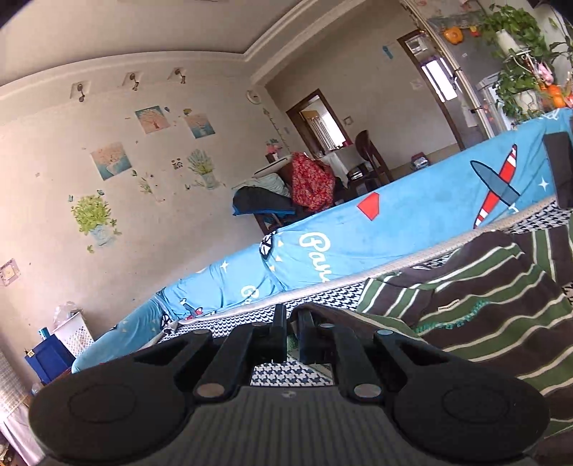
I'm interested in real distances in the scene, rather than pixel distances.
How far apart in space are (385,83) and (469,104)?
216.9 cm

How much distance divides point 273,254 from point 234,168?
2329 millimetres

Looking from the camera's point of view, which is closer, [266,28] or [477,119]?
[477,119]

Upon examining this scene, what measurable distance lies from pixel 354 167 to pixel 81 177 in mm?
2495

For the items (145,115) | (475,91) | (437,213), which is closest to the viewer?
(437,213)

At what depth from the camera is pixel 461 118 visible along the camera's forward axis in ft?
10.550

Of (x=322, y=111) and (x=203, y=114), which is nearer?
(x=203, y=114)

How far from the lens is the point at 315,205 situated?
2140 millimetres

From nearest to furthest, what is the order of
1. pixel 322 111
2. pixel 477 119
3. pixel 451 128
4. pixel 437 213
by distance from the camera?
pixel 437 213
pixel 477 119
pixel 451 128
pixel 322 111

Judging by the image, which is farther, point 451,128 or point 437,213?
point 451,128

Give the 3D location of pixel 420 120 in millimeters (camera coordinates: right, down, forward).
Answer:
(2084, -2032, 3496)

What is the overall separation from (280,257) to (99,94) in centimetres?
259.8

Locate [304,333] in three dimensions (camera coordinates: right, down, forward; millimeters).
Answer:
(6, 32, 97)

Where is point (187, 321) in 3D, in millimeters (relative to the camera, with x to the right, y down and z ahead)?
(-431, 309, 1058)

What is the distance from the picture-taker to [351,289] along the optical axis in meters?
0.607

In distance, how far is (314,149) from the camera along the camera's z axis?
4.537 metres

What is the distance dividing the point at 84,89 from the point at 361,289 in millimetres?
2742

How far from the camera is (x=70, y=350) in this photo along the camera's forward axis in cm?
106.0

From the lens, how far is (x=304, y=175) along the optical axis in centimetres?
213.3

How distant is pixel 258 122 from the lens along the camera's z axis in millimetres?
3372

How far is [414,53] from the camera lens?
3072mm

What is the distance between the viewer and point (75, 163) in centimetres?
160.7

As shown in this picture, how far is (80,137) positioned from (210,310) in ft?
6.689
